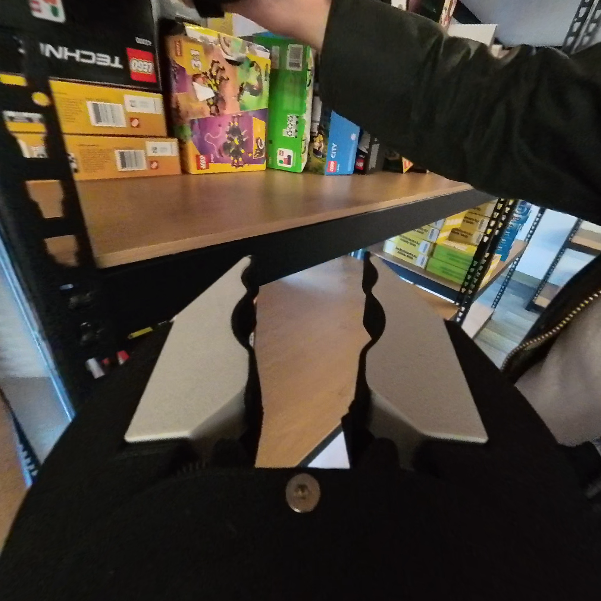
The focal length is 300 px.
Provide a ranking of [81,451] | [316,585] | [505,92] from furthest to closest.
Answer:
1. [505,92]
2. [81,451]
3. [316,585]

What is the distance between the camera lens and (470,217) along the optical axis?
1418mm

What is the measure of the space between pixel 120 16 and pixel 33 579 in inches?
17.86

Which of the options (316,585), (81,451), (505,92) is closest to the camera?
(316,585)

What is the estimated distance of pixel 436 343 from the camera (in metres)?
0.083

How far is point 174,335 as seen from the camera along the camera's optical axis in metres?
0.090

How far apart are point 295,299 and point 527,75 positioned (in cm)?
91.8

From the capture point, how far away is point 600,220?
0.296 meters

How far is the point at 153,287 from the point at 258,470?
202 millimetres

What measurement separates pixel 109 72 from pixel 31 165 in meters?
0.263

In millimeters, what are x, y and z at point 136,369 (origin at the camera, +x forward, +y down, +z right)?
(81, 17, -42)

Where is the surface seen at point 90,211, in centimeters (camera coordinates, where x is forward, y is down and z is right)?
(25.9, -7.7, -17.7)

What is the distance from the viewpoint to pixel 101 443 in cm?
6.5

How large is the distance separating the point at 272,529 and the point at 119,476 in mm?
32

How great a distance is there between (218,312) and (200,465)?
0.043m

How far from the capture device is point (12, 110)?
135 millimetres

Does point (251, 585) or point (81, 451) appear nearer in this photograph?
point (251, 585)

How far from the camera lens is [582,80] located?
24.0cm

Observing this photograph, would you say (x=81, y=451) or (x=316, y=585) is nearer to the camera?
(x=316, y=585)

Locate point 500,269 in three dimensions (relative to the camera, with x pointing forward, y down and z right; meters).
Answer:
(1.601, -0.176, 1.105)

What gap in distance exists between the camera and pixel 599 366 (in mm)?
213

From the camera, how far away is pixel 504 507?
5.2 centimetres
